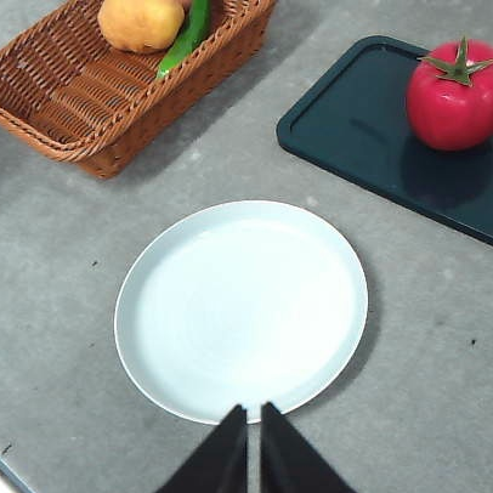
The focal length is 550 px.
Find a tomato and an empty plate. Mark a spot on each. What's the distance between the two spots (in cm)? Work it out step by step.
Tomato: pixel (458, 95), depth ≈ 39.7 cm
Empty plate: pixel (241, 310), depth ≈ 40.7 cm
Gap in the image plane ≈ 22.1 cm
Depth gap = 40.7 − 39.7 = 1.0 cm
Straight-line distance = √(gap in the image plane² + depth gap²) = √(22.1² + 1.0²) = 22.1 cm
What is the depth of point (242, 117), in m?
0.52
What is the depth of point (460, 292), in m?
0.39
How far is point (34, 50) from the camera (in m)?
0.55
